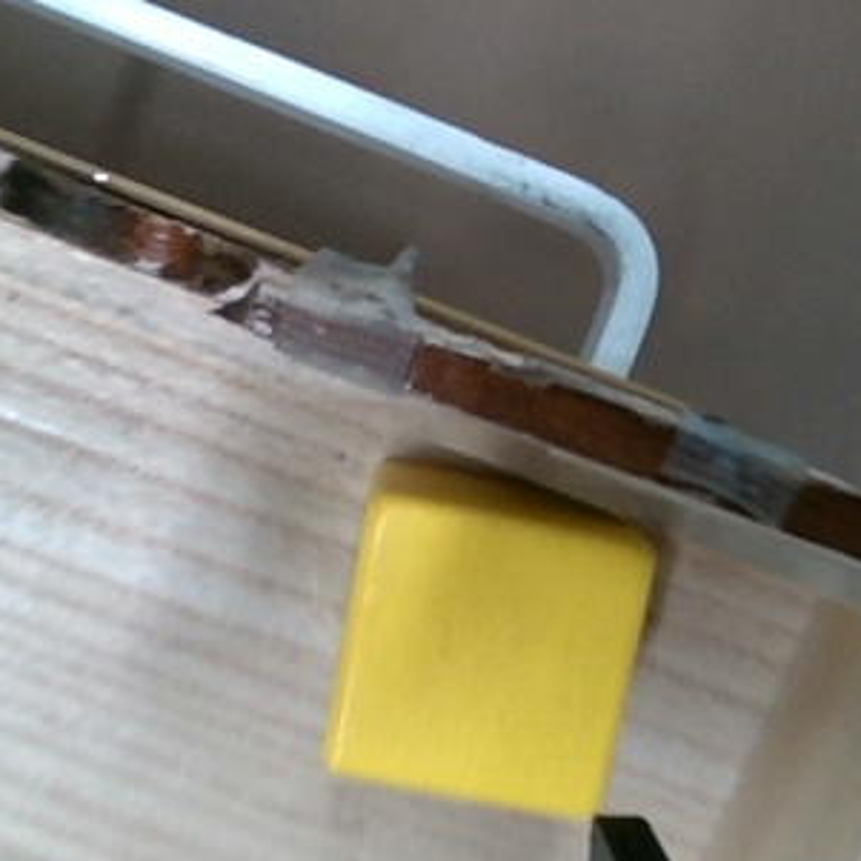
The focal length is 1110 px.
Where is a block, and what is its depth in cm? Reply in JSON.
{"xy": [493, 639], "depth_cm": 19.3}
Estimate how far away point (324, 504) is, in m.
0.24
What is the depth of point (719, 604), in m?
0.24
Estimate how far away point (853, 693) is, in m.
0.22
